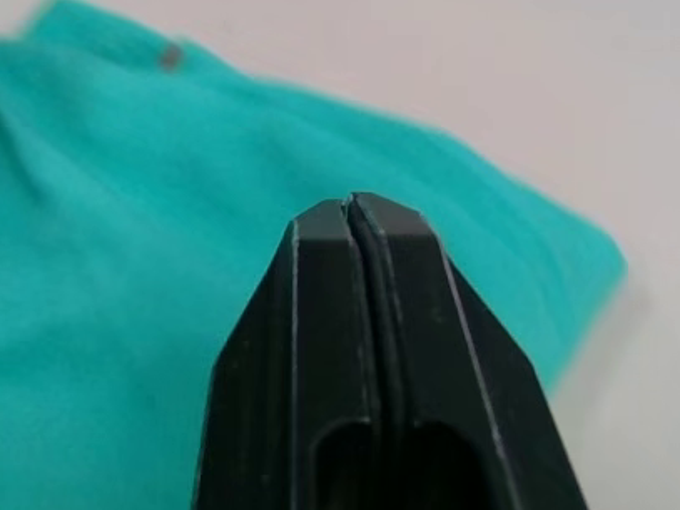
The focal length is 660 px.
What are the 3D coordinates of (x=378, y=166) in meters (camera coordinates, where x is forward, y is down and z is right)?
(0.178, -0.024, 0.010)

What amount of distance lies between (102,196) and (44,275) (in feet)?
0.093

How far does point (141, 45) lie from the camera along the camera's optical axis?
0.242 metres

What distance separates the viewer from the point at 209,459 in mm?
59

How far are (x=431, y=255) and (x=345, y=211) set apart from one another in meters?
0.017

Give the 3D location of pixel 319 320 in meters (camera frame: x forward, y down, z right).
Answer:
(0.065, 0.006, -0.002)

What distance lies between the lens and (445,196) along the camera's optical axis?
0.173 meters

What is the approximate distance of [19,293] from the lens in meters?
0.157

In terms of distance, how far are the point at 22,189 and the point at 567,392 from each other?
0.490 feet

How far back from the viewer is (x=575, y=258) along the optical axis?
162 millimetres

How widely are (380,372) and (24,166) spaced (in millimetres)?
158

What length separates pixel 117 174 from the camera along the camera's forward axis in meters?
0.185

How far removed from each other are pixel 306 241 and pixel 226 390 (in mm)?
19

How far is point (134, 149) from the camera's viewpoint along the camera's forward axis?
0.629 ft

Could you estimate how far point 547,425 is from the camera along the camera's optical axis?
0.202ft

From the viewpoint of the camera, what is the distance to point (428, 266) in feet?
0.234

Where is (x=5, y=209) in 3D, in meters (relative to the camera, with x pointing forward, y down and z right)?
(0.176, -0.012, -0.092)

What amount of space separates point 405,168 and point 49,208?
9.7 centimetres
